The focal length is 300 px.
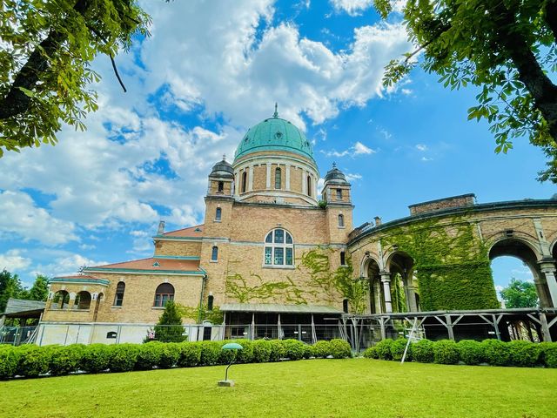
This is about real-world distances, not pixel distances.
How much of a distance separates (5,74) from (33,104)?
355 millimetres

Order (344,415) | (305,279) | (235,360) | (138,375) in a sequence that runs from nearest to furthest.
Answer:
1. (344,415)
2. (138,375)
3. (235,360)
4. (305,279)

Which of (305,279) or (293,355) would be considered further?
(305,279)

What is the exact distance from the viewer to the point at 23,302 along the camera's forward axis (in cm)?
3128

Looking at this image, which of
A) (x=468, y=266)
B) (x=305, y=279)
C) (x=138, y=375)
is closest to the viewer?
(x=138, y=375)

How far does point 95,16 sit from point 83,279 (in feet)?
69.1

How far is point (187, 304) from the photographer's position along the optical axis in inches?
854

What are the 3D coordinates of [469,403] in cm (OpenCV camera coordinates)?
(418, 426, 658)

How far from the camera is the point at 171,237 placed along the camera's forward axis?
2759 cm

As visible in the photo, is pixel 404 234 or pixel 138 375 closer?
pixel 138 375

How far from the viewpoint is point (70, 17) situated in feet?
10.7

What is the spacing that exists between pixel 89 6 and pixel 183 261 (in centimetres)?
2330

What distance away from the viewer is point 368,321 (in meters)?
22.3

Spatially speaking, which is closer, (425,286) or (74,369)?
(74,369)

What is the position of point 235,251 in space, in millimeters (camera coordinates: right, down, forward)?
(-3603, 3530, 25141)

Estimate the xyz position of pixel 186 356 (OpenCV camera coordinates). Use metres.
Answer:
(-4.03, 6.47, 13.19)

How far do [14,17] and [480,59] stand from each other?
17.3 ft

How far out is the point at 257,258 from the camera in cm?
2519

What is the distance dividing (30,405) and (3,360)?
4673 millimetres

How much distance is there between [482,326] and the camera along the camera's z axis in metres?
17.3

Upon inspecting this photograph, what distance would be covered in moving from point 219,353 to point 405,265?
58.2 feet

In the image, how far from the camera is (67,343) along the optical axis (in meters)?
18.5

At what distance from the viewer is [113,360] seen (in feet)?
38.4
